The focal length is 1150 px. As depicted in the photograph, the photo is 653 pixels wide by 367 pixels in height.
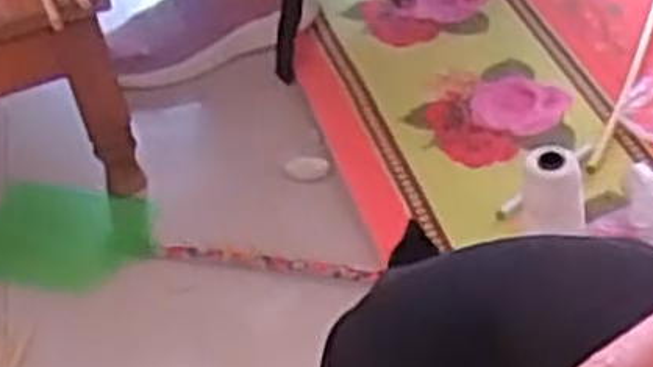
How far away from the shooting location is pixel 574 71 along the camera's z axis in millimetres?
1250

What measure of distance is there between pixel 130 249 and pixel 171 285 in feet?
0.200

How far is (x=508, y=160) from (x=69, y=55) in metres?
0.421

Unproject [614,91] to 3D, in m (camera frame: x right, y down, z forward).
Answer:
(0.311, -0.100, 1.215)

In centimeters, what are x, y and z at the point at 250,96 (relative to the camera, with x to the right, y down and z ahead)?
(-8.4, -9.9, 132.6)

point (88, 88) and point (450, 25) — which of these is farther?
point (450, 25)

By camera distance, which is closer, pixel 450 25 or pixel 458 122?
pixel 458 122

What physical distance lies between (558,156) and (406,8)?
471mm

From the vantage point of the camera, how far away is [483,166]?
1.129 m

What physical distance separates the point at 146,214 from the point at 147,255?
0.084 metres

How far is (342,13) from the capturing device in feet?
4.467

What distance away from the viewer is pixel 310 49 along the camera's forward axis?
1.329 metres

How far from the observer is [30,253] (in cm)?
113.5

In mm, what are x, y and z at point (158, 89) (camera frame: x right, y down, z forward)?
(-185, -105, 1325)

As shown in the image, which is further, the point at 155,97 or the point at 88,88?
the point at 155,97

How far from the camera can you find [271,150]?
1.309 metres

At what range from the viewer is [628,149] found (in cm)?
110.0

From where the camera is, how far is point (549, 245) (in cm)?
36.6

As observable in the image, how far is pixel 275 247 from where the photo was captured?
3.915 ft

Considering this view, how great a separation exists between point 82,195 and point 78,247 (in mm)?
84

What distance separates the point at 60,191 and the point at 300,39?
0.321 metres
